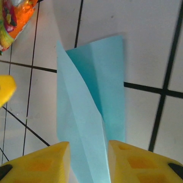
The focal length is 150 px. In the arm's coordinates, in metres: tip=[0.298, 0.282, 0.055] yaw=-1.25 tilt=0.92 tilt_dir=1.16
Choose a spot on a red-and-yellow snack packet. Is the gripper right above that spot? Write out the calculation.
Red-and-yellow snack packet: at (13, 19)
Spot straight below the gripper: (124, 138)
Offset right in the image ≈ -0.166 m
Offset up in the image ≈ 0.165 m
Image right, in the arm's axes = (cos(yaw), sin(yaw)) = (cos(-1.25), sin(-1.25)) = (0.315, -0.949)
Image up, in the arm's axes = (-sin(yaw), cos(yaw)) = (0.949, 0.315)
Move = offset right × image right + offset up × image up = -0.166 × (0.315, -0.949) + 0.165 × (0.949, 0.315) = (0.104, 0.210) m
New position = tip + move = (0.298, 0.282) + (0.104, 0.210) = (0.402, 0.492) m
Distance to move = √(0.104² + 0.210²) = 0.234 m
Lined up (within 0.02 m)? 0.234 ≥ 0.02, so no
